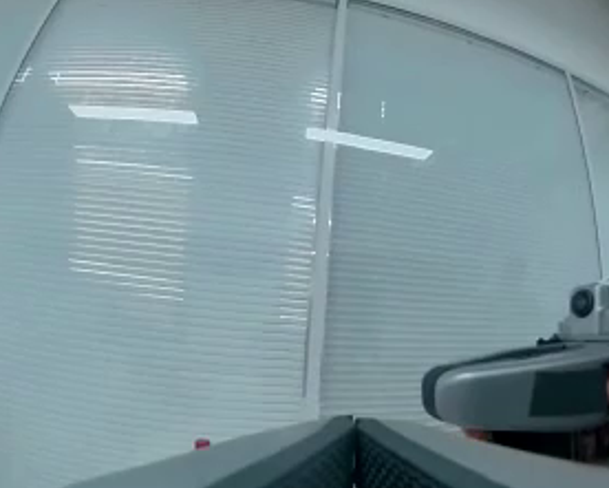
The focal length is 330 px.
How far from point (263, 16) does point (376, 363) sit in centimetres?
124.1

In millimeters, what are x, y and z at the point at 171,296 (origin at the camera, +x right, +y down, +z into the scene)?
(-357, 139, 867)

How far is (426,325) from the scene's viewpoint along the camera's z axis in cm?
91.3

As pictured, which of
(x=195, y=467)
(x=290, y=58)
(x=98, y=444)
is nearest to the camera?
(x=195, y=467)

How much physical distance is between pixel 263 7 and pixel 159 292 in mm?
1059

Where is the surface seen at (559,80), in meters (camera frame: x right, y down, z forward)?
(1.189, -0.806, 1.227)

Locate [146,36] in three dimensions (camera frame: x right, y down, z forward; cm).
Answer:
(-57.0, -72.5, 103.9)

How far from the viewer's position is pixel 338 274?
92.4 centimetres

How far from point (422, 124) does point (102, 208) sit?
103.8cm

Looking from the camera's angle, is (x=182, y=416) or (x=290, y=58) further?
(x=290, y=58)

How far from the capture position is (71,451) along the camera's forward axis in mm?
747

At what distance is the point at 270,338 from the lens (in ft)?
2.845

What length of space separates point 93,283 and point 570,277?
156.6 centimetres

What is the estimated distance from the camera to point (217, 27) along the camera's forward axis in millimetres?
1072

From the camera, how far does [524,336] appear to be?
3.056 feet

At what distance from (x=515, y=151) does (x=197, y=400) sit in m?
1.350

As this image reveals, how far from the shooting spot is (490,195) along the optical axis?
103.2 centimetres

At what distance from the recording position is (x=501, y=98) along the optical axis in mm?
1143

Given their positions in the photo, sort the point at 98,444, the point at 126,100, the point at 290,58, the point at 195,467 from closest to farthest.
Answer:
1. the point at 195,467
2. the point at 98,444
3. the point at 126,100
4. the point at 290,58

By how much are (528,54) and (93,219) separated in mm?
1837

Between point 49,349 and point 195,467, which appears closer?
point 195,467

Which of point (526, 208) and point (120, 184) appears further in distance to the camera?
point (526, 208)

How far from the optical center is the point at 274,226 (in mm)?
935
